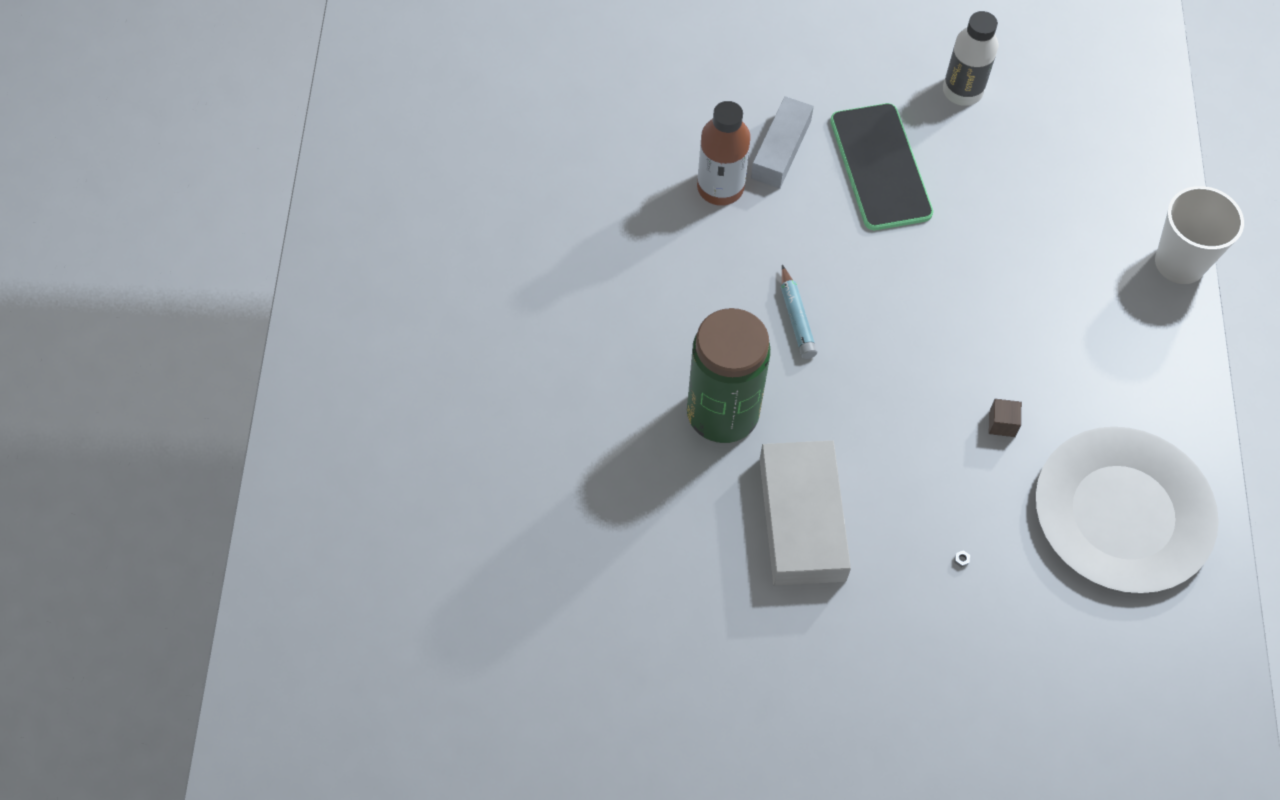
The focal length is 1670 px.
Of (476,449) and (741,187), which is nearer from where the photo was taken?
(476,449)

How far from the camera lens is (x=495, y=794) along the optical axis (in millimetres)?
1468

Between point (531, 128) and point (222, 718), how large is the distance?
2.315 feet

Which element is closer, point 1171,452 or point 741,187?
point 1171,452

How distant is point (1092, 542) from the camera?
158.6 centimetres

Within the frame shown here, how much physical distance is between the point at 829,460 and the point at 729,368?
157 millimetres

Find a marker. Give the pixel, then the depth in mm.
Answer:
[798,316], 1683 mm

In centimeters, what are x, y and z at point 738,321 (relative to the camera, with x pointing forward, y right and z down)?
(152.6, 9.0, -7.2)

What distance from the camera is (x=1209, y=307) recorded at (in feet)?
5.628

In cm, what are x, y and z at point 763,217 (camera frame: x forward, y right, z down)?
(175.8, 13.0, -19.2)

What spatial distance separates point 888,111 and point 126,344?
136.1 centimetres

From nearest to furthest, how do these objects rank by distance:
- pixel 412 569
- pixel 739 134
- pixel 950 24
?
pixel 412 569, pixel 739 134, pixel 950 24

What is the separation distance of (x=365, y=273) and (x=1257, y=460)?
1505 mm

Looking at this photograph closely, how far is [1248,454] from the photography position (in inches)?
100.85

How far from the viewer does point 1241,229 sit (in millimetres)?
1660

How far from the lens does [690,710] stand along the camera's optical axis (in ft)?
4.943

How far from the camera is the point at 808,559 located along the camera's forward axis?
1.541m

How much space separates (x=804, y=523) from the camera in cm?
155.8
